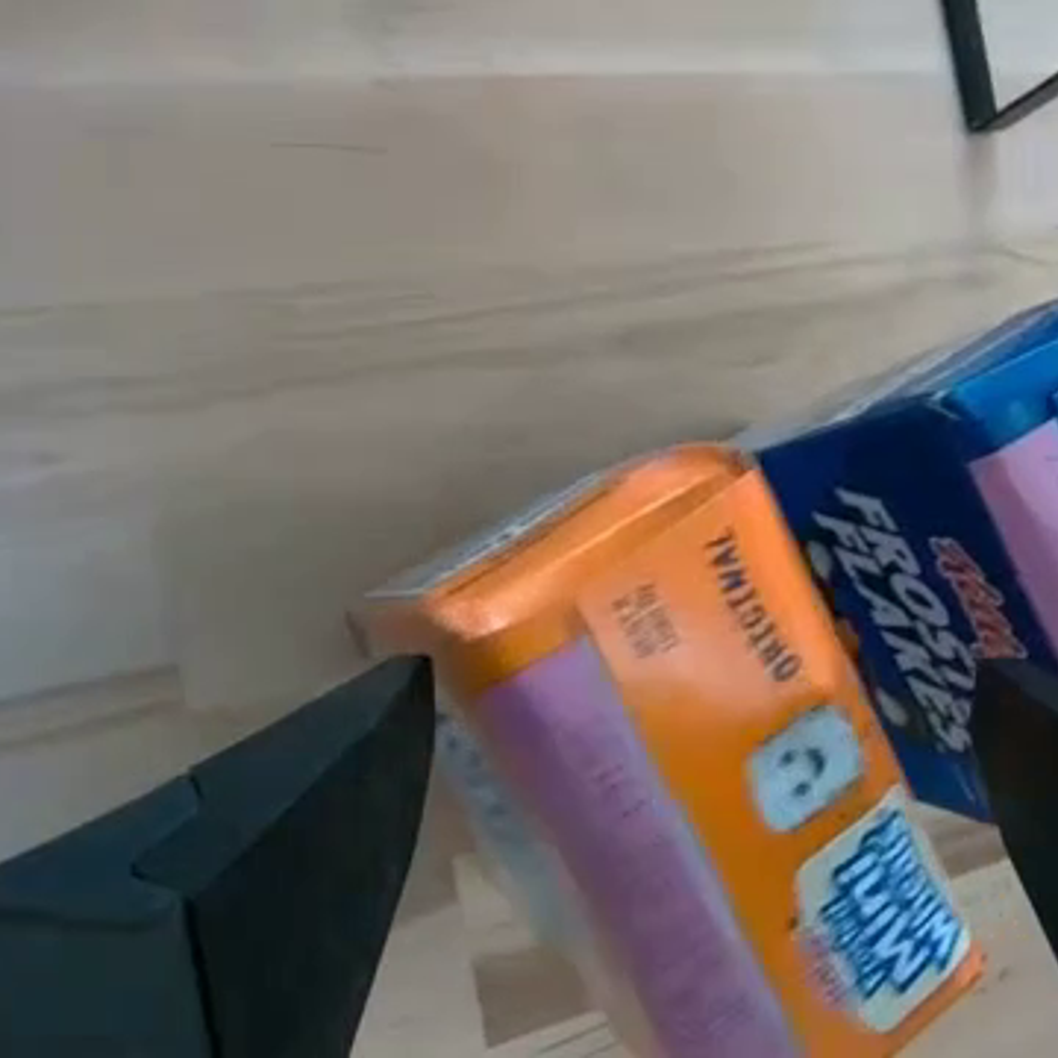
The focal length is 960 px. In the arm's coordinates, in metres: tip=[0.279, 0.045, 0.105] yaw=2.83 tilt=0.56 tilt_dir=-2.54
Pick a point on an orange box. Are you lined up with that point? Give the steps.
Orange box: at (618, 621)
Spot straight below the gripper: (717, 702)
Gap right in the image ≈ -0.012 m
Gap up in the image ≈ 0.009 m
Image right, in the arm's axes = (cos(yaw), sin(yaw)) = (cos(2.83), sin(2.83)) = (-0.952, 0.307)
Image up, in the arm's axes = (-sin(yaw), cos(yaw)) = (-0.307, -0.952)
Move = gap right * image right + gap up * image up = -0.012 * (-0.952, 0.307) + 0.009 * (-0.307, -0.952) = (0.009, -0.012) m
Target = tip + move = (0.279, 0.045) + (0.009, -0.012) = (0.288, 0.033) m
Length of the move = sqrt(0.009^2 + (-0.012)^2) = 0.015 m
Lined up (within 0.02 m)? 0.015 < 0.02, so yes
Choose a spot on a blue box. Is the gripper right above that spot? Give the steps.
Blue box: at (1006, 486)
Spot straight below the gripper: (717, 702)
Gap right in the image ≈ 0.039 m
Gap up in the image ≈ 0.025 m
Image right, in the arm's axes = (cos(yaw), sin(yaw)) = (cos(2.83), sin(2.83)) = (-0.952, 0.307)
Image up, in the arm's axes = (-sin(yaw), cos(yaw)) = (-0.307, -0.952)
Move = gap right * image right + gap up * image up = 0.039 * (-0.952, 0.307) + 0.025 * (-0.307, -0.952) = (-0.045, -0.012) m
Target = tip + move = (0.279, 0.045) + (-0.045, -0.012) = (0.234, 0.033) m
Length of the move = sqrt((-0.045)^2 + (-0.012)^2) = 0.047 m
Lined up (within 0.02 m)? 0.047 >= 0.02, so no
